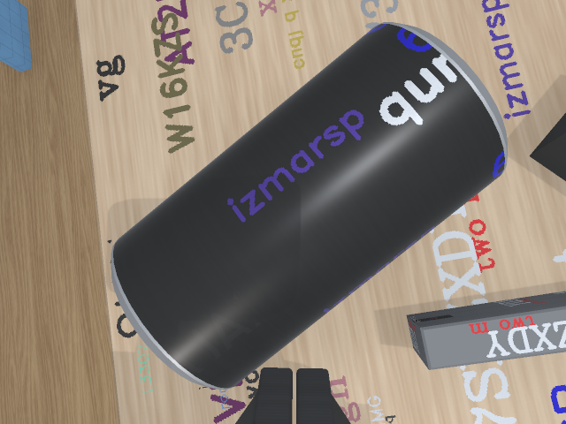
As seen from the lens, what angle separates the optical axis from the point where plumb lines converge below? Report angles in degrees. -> 12
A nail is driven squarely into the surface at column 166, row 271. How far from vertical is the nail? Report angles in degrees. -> 11
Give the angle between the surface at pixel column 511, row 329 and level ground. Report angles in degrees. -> 0
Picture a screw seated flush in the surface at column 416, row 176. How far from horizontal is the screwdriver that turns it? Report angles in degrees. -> 58
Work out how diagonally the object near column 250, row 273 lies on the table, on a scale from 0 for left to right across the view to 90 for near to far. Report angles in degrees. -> 38
